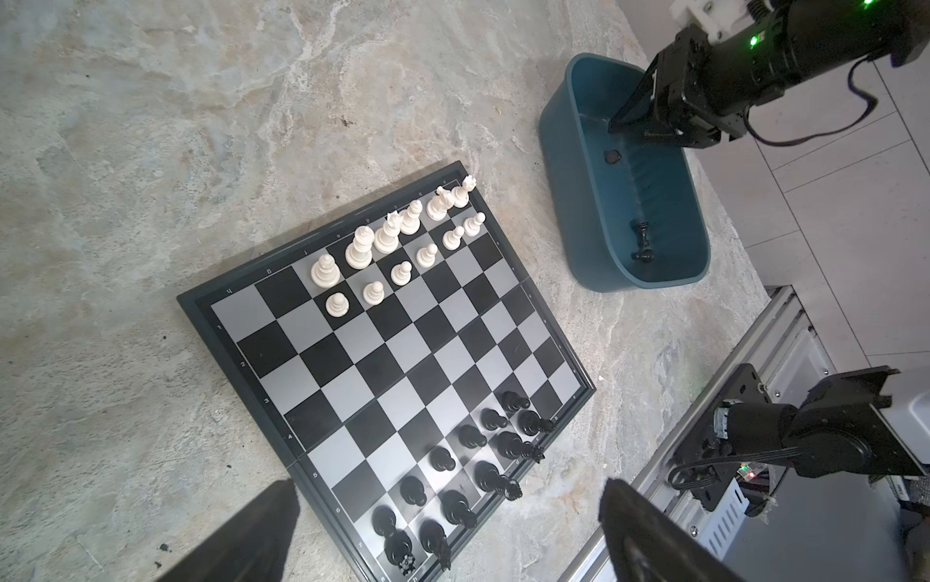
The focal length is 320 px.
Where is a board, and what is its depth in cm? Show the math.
Location: (363, 389)
Edge pixels: (319, 228), (490, 520)
Apparent size = sqrt((490 - 319)^2 + (520 - 228)^2) = 338 px
Physical size: about 25.1 cm
Distance = focal length * physical size / apparent size = 320 * 25.1 / 338 = 23.8 cm
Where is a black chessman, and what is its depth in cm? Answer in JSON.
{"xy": [492, 481], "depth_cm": 25.3}
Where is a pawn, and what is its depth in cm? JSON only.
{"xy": [453, 237], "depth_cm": 28.4}
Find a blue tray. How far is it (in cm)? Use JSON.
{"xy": [589, 102], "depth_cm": 41.0}
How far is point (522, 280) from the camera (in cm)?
31.6
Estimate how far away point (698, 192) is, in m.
0.510
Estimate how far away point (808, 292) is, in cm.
54.4
